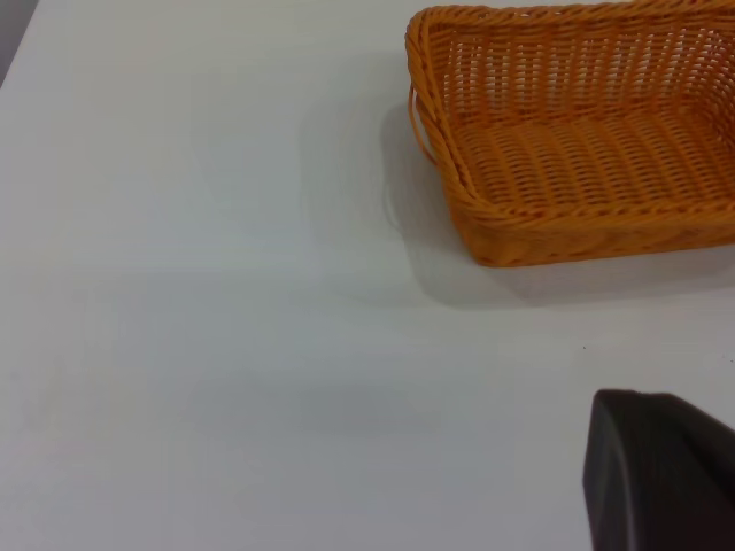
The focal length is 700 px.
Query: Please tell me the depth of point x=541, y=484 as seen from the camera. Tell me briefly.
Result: It's 15 inches away.
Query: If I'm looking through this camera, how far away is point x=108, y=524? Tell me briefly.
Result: The depth is 14 inches.
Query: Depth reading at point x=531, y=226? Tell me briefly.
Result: Point x=531, y=226 sits about 16 inches away.
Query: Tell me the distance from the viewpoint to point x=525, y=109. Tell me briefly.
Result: I'd say 21 inches.
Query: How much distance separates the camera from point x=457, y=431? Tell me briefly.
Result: Roughly 15 inches from the viewpoint.
